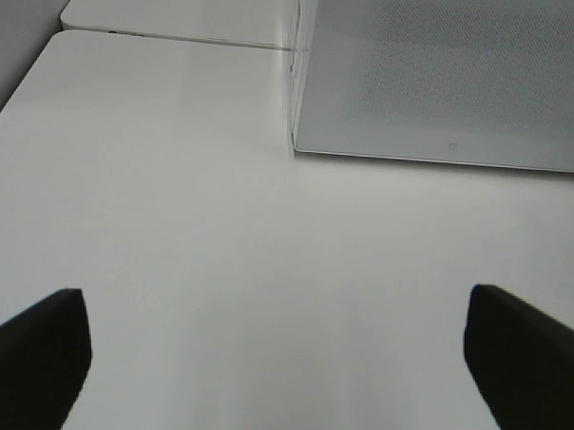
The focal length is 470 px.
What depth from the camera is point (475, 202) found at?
1.589 ft

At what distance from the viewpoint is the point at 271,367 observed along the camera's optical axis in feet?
1.172

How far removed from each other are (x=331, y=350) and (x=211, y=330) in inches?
3.74

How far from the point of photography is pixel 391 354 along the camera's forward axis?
1.216 feet

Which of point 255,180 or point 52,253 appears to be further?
point 255,180

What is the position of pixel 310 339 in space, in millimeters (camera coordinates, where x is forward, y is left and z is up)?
(374, -18, -98)

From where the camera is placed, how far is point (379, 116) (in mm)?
452

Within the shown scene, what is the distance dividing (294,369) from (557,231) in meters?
0.298

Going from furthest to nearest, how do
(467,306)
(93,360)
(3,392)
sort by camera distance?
(467,306), (93,360), (3,392)

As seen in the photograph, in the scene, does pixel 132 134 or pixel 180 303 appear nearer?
pixel 180 303

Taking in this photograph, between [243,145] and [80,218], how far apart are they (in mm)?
185

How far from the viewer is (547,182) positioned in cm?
51.1

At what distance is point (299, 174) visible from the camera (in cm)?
49.4

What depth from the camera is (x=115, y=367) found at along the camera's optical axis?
0.348 metres

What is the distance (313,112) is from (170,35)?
1.054ft

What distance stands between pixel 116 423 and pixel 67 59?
46.9 centimetres

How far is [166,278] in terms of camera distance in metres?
0.400

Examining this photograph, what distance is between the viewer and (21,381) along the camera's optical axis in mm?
91

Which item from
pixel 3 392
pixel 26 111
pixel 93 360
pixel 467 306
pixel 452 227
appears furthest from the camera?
pixel 26 111

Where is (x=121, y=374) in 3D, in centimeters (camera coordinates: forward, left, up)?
(34.5, 12.0, -11.6)

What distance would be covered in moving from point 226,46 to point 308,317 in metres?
0.424

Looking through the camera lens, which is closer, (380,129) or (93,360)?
(93,360)

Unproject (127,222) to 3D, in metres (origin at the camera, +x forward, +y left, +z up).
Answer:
(0.436, 0.148, -0.007)
